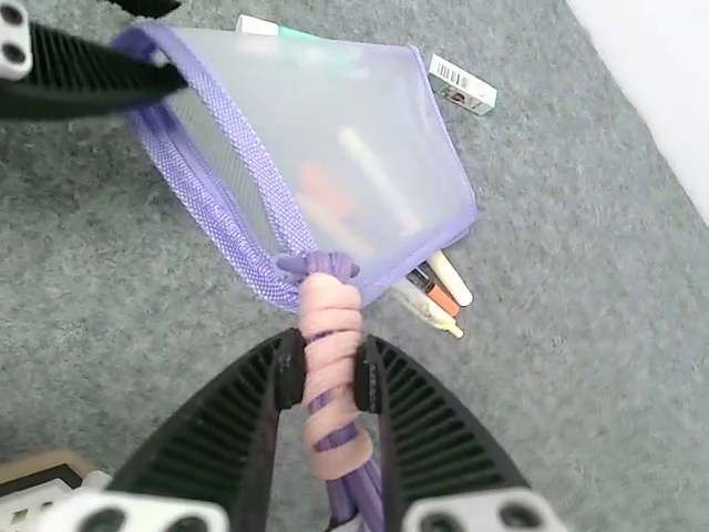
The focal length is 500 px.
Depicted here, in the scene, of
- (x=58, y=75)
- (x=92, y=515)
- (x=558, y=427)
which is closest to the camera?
(x=92, y=515)

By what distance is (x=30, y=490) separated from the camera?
217 millimetres

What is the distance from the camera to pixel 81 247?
244 millimetres

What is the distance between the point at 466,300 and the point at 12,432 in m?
0.260

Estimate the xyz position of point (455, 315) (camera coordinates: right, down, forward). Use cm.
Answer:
(6.2, 3.3, 34.0)

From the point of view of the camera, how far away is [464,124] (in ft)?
1.215

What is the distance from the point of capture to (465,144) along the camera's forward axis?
1.204 ft

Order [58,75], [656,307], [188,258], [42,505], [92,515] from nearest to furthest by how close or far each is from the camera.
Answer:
[92,515] → [58,75] → [42,505] → [188,258] → [656,307]

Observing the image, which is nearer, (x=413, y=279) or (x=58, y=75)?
(x=58, y=75)

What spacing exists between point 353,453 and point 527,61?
1.264 feet

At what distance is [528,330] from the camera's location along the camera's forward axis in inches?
14.50

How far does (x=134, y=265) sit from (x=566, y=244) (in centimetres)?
31.4

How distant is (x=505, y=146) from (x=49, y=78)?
31.8 centimetres

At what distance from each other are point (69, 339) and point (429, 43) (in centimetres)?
30.0

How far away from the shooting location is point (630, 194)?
1.475 feet

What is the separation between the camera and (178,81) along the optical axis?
0.609ft

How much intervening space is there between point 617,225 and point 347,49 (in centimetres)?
28.0

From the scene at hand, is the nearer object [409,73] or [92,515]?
[92,515]

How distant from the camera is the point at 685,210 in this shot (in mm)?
486

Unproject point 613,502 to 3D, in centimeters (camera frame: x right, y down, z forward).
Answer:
(18.8, 17.8, 37.9)

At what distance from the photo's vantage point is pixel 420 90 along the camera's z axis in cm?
34.1

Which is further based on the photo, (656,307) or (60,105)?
(656,307)

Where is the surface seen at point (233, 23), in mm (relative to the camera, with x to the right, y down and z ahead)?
(-78, -144, 298)
